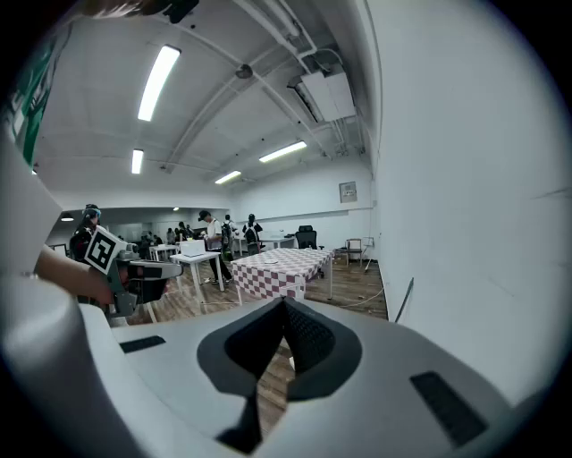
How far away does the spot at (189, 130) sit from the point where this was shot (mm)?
2241 millimetres
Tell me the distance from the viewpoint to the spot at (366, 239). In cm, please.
319.7 centimetres
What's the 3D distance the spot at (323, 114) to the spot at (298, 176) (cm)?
246.6 centimetres
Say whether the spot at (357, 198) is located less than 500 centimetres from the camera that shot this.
Yes
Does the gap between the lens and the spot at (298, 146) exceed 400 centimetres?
No
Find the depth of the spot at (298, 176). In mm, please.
4124 millimetres
